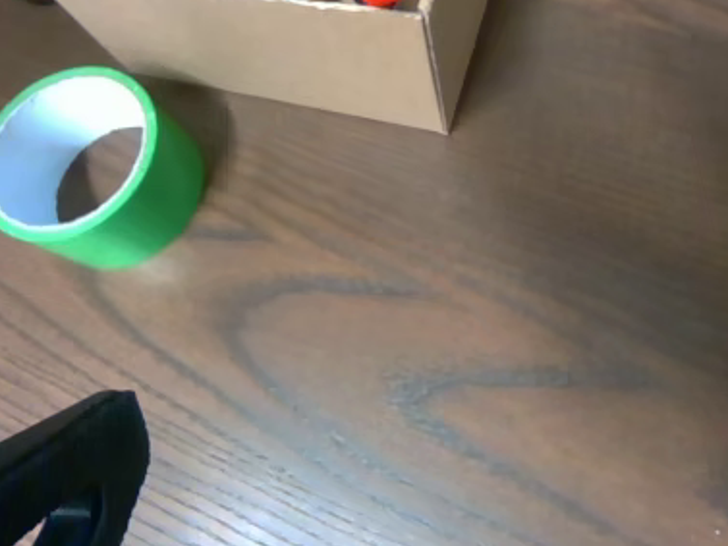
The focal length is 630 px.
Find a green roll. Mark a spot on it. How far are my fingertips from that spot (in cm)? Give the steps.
Where the fingertips would meet: at (437, 437), depth ~ 9.5 cm
Green roll: at (85, 103), depth ~ 31.9 cm
Ahead = object depth - fingertip depth = 31.9 - 9.5 = 22.4 cm
Right of the fingertips ~ -18.0 cm
Down from the fingertips ~ -8.8 cm
Distance = sqrt(ahead**2 + right**2 + down**2) = sqrt(22.4**2 + (-18.0)**2 + (-8.8)**2) = 30.1 cm
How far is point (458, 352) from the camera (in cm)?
28.5
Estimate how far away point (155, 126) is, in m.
0.288
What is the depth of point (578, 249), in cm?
29.7
